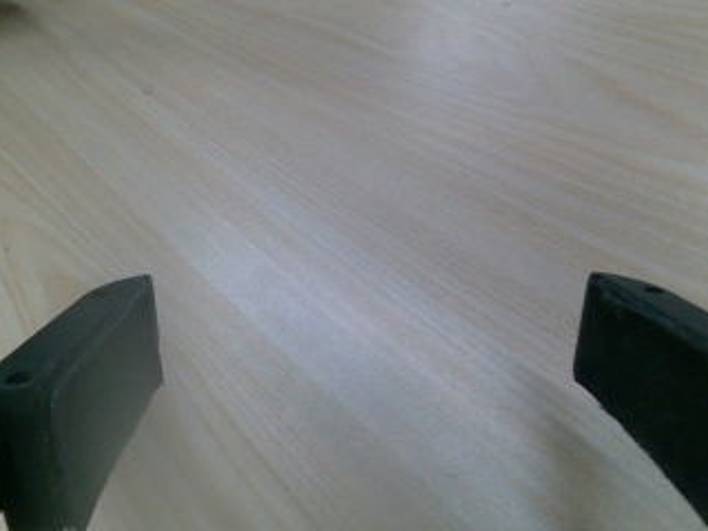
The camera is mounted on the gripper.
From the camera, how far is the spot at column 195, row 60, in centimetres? The camera is 21.9 centimetres from the spot at column 195, row 60.
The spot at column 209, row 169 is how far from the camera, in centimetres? Maybe 17.8 centimetres.
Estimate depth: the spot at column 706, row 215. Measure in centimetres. About 14.0 centimetres.
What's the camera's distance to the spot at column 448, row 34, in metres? About 0.202 metres from the camera.
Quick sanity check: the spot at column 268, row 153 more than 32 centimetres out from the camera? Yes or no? No
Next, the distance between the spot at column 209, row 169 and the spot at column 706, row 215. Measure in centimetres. Straight line: 15.9 centimetres.
